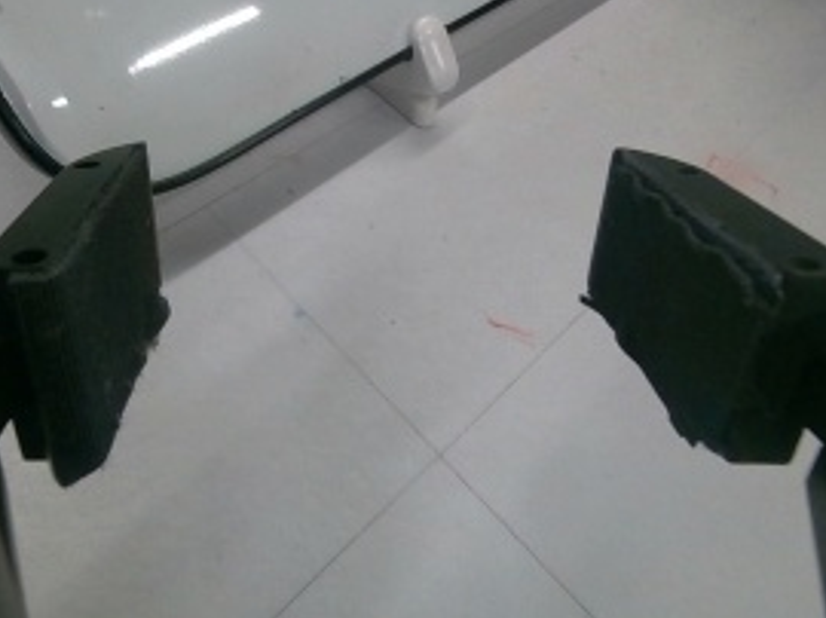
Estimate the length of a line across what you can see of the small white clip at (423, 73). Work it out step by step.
Physical size ≈ 2.8 cm
Endpoints: (398, 108), (448, 39)
Size in the image = √((448 - 398)² + (108 - 39)²) = 85 px
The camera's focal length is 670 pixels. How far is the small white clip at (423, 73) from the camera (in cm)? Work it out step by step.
Depth = focal length × physical size / size in the image = 670 × 2.8 / 85 = 22.1 cm
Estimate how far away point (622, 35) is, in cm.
26.5
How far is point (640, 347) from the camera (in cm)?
9.9
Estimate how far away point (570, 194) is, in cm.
21.2
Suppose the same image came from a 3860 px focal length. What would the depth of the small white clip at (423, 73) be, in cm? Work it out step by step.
Depth = focal length × physical size / size in the image = 3860 × 2.8 / 85 = 127.2 cm
